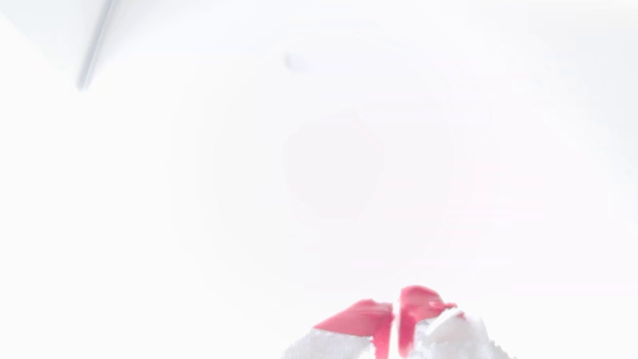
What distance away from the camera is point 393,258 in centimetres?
32.0

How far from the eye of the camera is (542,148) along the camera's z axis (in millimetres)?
326

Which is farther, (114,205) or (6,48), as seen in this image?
(114,205)

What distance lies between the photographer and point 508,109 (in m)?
0.330

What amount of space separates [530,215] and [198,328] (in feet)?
0.622

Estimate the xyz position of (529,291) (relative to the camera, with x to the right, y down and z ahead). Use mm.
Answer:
(114, 61, 316)

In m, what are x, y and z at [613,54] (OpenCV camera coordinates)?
(0.180, -0.078, 0.334)

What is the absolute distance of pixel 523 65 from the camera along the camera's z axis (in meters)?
0.334

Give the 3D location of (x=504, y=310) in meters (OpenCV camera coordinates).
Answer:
(0.099, 0.071, 0.315)

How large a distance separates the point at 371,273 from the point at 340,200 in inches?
1.63

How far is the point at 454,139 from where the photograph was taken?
12.93 inches

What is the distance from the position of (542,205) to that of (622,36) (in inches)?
4.91

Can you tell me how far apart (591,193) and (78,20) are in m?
0.299

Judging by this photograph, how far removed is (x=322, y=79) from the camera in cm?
33.2

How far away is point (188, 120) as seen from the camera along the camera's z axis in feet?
1.079

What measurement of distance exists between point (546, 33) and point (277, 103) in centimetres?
16.4

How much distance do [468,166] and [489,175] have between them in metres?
0.012

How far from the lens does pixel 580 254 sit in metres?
0.317

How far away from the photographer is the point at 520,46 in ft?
1.103
